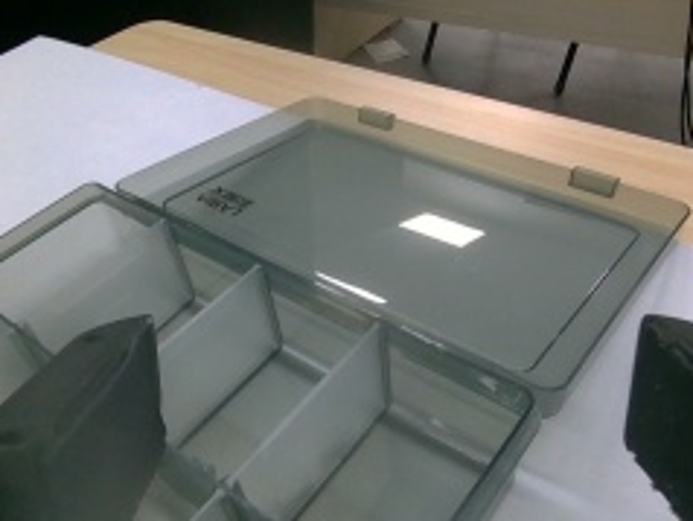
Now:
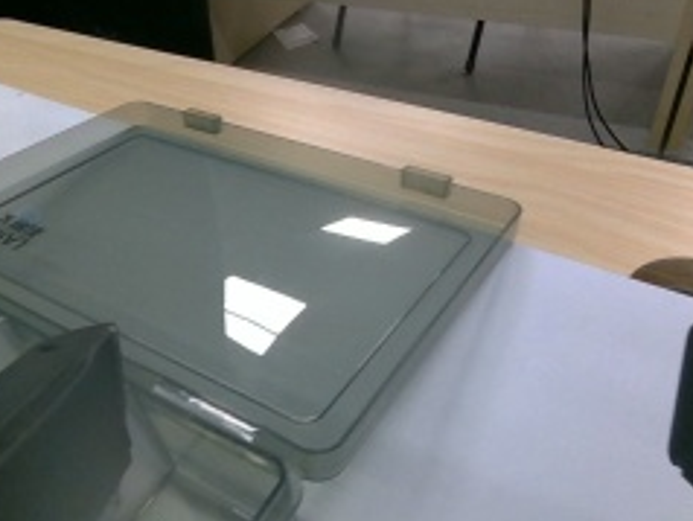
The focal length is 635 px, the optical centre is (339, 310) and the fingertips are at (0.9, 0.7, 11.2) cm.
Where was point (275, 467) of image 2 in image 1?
[522, 397]
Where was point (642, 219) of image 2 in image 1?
out of view
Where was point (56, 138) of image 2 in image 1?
[245, 125]
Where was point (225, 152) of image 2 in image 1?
[397, 146]
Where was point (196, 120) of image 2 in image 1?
[370, 117]
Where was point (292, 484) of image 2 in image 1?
[533, 416]
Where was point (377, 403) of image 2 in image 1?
[584, 360]
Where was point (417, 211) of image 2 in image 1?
[586, 207]
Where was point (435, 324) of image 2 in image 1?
[618, 303]
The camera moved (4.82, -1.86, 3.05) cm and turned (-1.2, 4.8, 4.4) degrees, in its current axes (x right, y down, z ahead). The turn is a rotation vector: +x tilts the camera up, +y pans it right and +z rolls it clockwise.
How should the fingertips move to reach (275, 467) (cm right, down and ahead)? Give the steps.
Match in image 1: (522, 397)
Lens distortion: small
Without the rotation = (522, 397) rotated by (1.2, -4.8, -4.4) degrees = (471, 370)
Parallax in x = 471 - 275 = 196 px
Pixels from centre = 471 - 339 = 132 px
Depth = (focal length * move right - pixels from centre * move ahead) / parallax = (635 * 4.82 - 132 * 3.05) / 196 = (3060.7 - 402.6) / 196 = 2658.1 / 196 = 13.6 cm
Right of the camera = (x - centre x) * depth / focal length = (275 - 339) * 13.6 / 635 = -1.4 cm
Down from the camera = (y - centre y) * depth / focal length = (467 - 310) * 13.6 / 635 = 3.4 cm
From the fingertips = (right, down, depth) - fingertips = (-1.4, 3.4, 13.6) - (0.9, 0.7, 11.2) = (-2.3, 2.7, 2.4) cm
Between the fingers? no
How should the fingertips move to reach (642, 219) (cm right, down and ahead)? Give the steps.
Match in image 1: out of view, so can't triangulate
Estimated depth ≈ 26.7 cm
Right of the camera = (x - centre x) * depth / focal length = (642 - 339) * 26.7 / 635 = 12.7 cm
Down from the camera = (y - centre y) * depth / focal length = (219 - 310) * 26.7 / 635 = -3.8 cm
From the fingertips = (right, down, depth) - fingertips = (12.7, -3.8, 26.7) - (0.9, 0.7, 11.2) = (11.8, -4.5, 15.5) cm
Between the fingers? no
